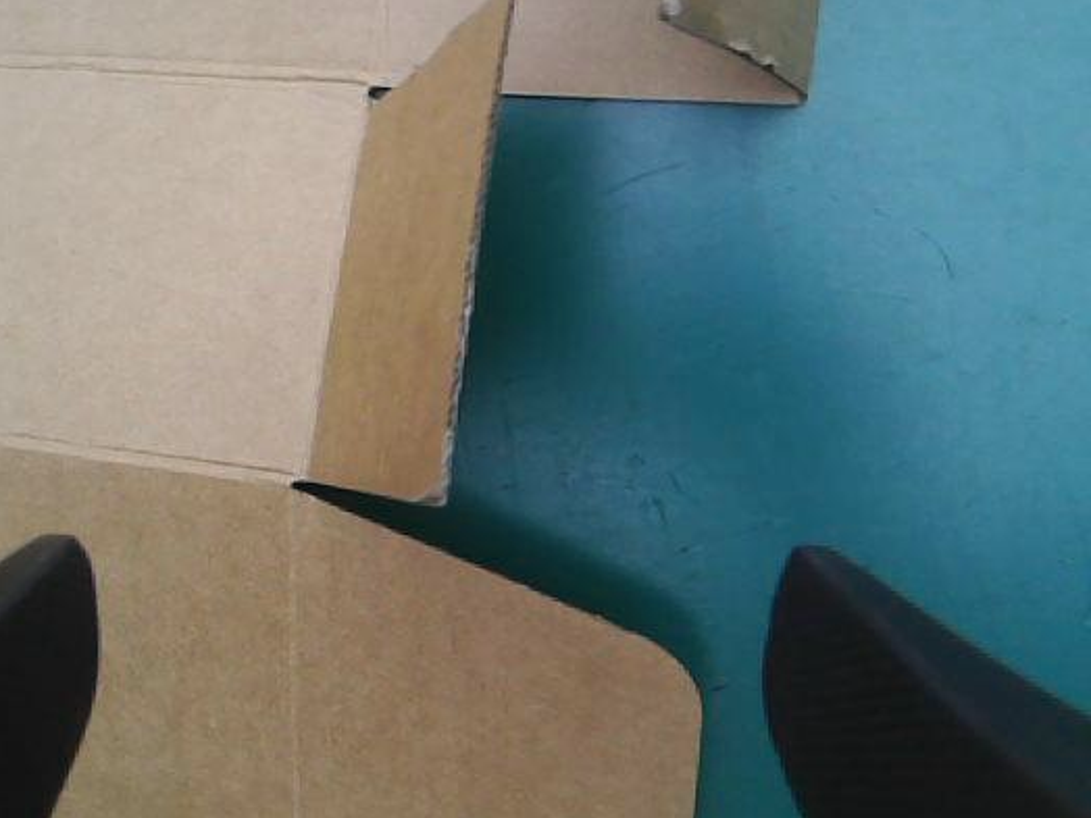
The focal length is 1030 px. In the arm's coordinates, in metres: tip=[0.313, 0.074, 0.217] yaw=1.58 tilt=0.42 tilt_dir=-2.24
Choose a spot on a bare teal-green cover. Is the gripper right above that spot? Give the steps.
Bare teal-green cover: pixel (842, 307)
Going straight down, the gripper lands at: (610, 427)
Offset right in the image ≈ 0.049 m
Offset up in the image ≈ 0.032 m
Image right, in the arm's axes = (cos(yaw), sin(yaw)) = (cos(1.58), sin(1.58)) = (-0.009, 1.000)
Image up, in the arm's axes = (-sin(yaw), cos(yaw)) = (-1.000, -0.009)
Move = offset right × image right + offset up × image up = 0.049 × (-0.009, 1.000) + 0.032 × (-1.000, -0.009) = (-0.032, 0.049) m
Target = tip + move = (0.313, 0.074) + (-0.032, 0.049) = (0.281, 0.123) m
Distance to move = √((-0.032)² + 0.049²) = 0.059 m
Lined up (within 0.02 m)? 0.059 ≥ 0.02, so no
